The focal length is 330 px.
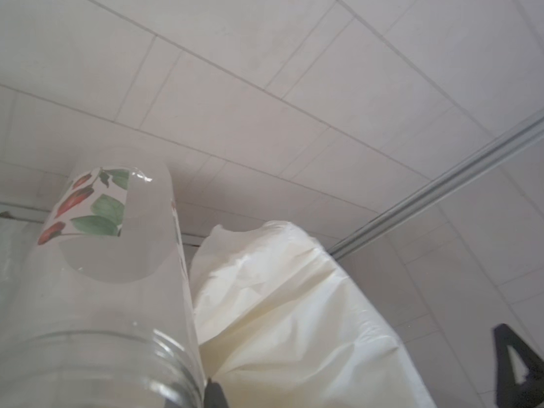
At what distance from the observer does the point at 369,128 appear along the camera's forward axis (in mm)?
632

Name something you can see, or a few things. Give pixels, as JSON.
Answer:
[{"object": "clear labelled jar", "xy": [95, 304]}]

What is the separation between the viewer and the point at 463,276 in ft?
2.70

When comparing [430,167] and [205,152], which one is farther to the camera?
[430,167]

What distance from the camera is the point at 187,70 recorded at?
1.376ft

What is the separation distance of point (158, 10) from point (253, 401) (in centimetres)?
45.2

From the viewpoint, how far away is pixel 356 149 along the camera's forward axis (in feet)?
2.21

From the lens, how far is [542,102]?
0.74 meters

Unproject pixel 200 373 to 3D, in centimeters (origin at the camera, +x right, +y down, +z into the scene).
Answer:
(-2.1, 4.5, 9.1)

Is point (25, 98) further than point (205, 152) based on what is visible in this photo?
No

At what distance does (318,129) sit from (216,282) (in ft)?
1.22

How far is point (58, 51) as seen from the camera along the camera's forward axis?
34.0 centimetres

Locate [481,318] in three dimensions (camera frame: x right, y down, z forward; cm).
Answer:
(41.0, 21.8, 79.2)

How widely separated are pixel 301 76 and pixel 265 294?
0.29 meters

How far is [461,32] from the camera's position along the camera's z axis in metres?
0.52

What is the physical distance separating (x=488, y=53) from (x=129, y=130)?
1.790 ft

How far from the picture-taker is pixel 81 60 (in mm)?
357

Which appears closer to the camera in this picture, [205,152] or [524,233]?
[205,152]
